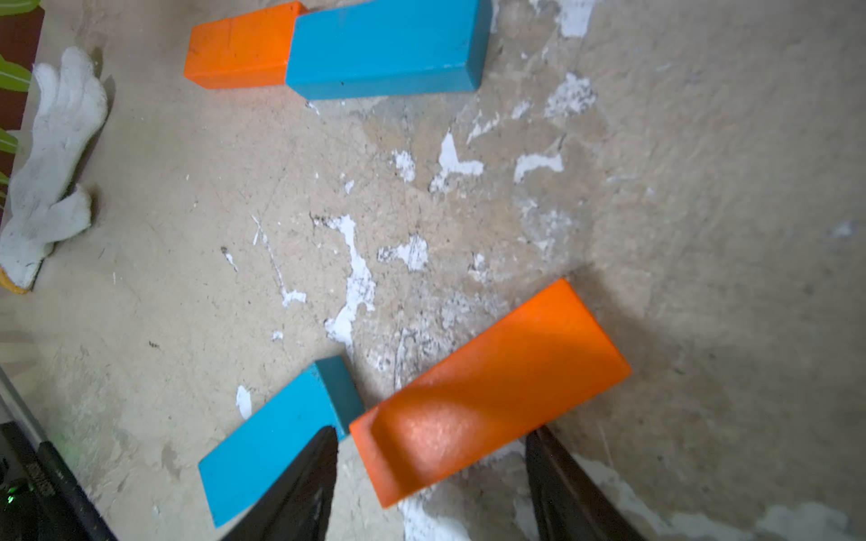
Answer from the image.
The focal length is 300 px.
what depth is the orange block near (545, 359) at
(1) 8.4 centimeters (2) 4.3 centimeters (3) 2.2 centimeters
(1) 8.4 centimeters
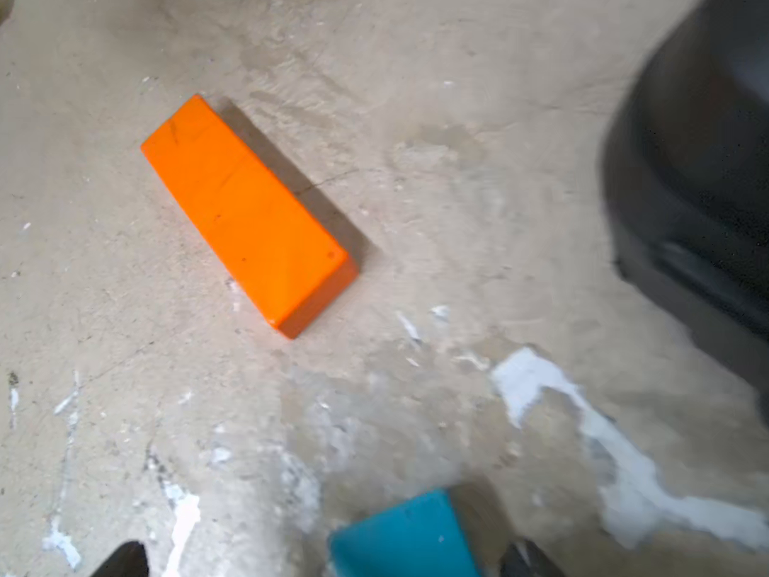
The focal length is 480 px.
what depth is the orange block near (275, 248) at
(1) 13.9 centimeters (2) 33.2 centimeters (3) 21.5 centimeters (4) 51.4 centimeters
(1) 13.9 centimeters
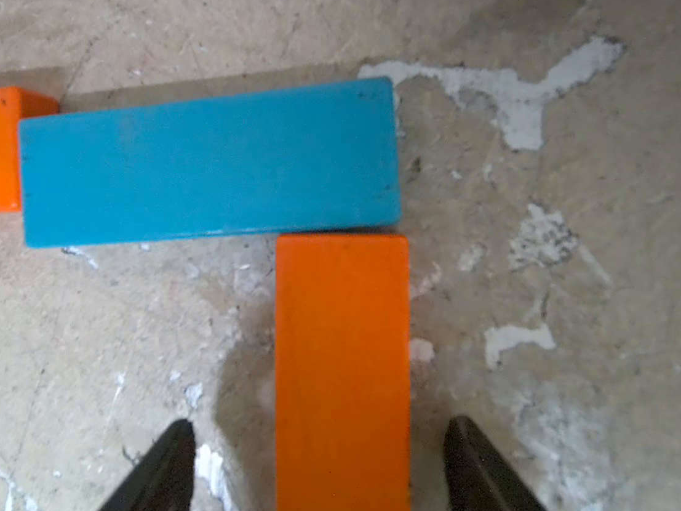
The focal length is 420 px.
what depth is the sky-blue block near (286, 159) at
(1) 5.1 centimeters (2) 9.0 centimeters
(2) 9.0 centimeters
